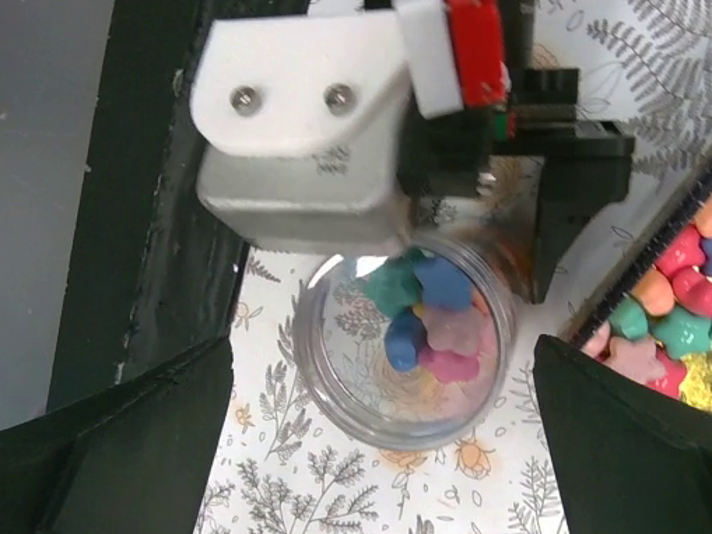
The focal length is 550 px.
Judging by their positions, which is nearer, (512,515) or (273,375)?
(512,515)

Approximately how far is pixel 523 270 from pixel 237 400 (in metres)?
0.184

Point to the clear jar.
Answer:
(403,336)

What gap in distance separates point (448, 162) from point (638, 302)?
0.536 ft

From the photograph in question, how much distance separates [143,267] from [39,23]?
0.537ft

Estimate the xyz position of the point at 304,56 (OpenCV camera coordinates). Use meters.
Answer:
(-0.010, -0.041, 0.110)

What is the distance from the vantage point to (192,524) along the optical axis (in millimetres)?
123

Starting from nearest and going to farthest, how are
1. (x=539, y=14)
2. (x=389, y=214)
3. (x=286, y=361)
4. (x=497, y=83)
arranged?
(x=497, y=83), (x=389, y=214), (x=539, y=14), (x=286, y=361)

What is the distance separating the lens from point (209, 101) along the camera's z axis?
0.114m

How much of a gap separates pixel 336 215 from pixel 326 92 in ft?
0.077

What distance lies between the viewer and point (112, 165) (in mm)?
341

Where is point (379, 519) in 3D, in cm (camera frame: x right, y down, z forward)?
(1.3, 14.1, 30.3)

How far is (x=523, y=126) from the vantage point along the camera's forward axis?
14.6 centimetres

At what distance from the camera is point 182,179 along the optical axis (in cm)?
32.4

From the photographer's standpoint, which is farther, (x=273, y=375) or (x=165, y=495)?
(x=273, y=375)

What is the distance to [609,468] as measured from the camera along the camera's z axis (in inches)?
3.80

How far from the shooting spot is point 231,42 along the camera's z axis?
0.117 m

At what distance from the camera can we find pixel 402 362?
8.37 inches
